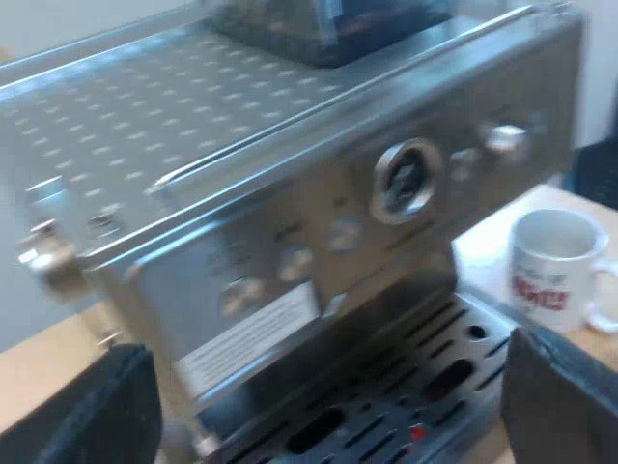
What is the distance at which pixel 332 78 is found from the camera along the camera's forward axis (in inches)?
12.26

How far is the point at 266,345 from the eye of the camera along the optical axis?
272 mm

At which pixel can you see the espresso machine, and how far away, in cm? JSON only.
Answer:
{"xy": [318, 222], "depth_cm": 26.2}

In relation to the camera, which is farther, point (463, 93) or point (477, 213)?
point (477, 213)

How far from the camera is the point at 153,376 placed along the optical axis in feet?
0.383

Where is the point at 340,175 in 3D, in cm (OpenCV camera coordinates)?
(1.0, -3.2, 26.0)

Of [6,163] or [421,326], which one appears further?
[421,326]

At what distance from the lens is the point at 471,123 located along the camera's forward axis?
30.3 centimetres

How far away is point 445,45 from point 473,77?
31 mm

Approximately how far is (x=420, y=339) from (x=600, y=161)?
2.437 ft

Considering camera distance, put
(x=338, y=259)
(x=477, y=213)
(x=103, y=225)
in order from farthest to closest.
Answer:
(x=477, y=213), (x=338, y=259), (x=103, y=225)

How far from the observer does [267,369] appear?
449mm

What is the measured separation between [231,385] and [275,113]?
0.130m

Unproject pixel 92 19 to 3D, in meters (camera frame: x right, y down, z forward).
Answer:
(-0.281, -0.284, 0.739)

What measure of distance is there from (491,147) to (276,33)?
5.69 inches

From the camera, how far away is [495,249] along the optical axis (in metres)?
0.676

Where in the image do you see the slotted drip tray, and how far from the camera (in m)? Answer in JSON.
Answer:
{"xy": [407, 407], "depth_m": 0.455}

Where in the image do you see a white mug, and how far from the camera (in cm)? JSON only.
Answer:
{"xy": [555, 266], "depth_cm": 51.5}

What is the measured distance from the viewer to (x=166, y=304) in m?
0.228

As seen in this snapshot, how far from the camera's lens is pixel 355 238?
28.2 centimetres
